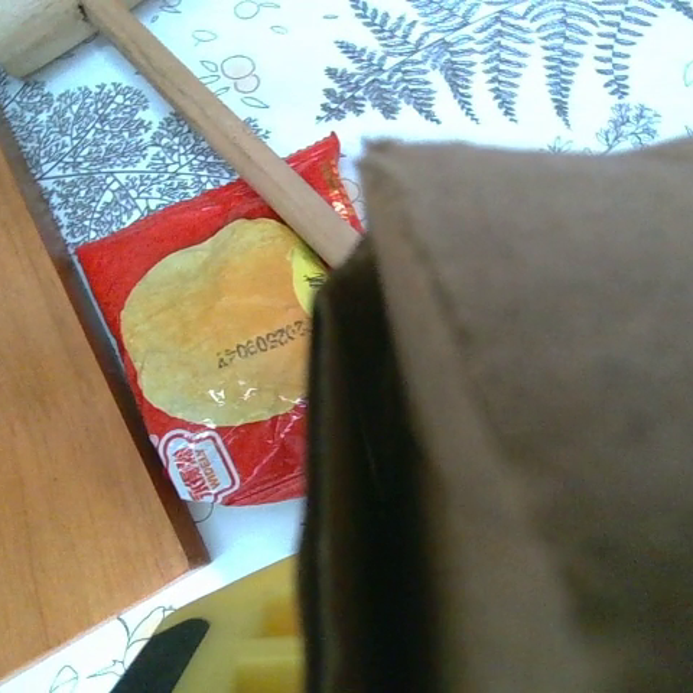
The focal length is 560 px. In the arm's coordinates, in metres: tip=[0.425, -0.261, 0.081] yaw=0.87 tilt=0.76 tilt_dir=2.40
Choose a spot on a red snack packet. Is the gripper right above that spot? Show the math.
Red snack packet: at (247, 462)
Spot straight below the gripper: (391, 545)
Gap right in the picture ~ -0.035 m
Gap up in the picture ~ 0.019 m
Picture right, in the arm's axes = (cos(yaw), sin(yaw)) = (cos(0.87), sin(0.87)) = (0.645, 0.764)
Picture up, in the arm's axes = (-sin(yaw), cos(yaw)) = (-0.764, 0.645)
Move = gap right * picture right + gap up * picture up = -0.035 * (0.645, 0.764) + 0.019 * (-0.764, 0.645) = (-0.037, -0.014) m
New position = tip + move = (0.425, -0.261) + (-0.037, -0.014) = (0.388, -0.275) m
Length of the move = sqrt((-0.037)**2 + (-0.014)**2) = 0.040 m
Lined up (within 0.02 m)? 0.040 >= 0.02, so no
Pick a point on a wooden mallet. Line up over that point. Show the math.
Wooden mallet: at (23, 32)
Spot straight below the gripper: (391, 545)
Gap right in the picture ~ -0.110 m
Gap up in the picture ~ 0.146 m
Picture right, in the arm's axes = (cos(yaw), sin(yaw)) = (cos(0.87), sin(0.87)) = (0.645, 0.764)
Picture up, in the arm's axes = (-sin(yaw), cos(yaw)) = (-0.764, 0.645)
Move = gap right * picture right + gap up * picture up = -0.110 * (0.645, 0.764) + 0.146 * (-0.764, 0.645) = (-0.182, 0.010) m
New position = tip + move = (0.425, -0.261) + (-0.182, 0.010) = (0.243, -0.251) m
Length of the move = sqrt((-0.182)**2 + 0.010**2) = 0.182 m
Already lined up (within 0.02 m)? 0.182 >= 0.02, so no
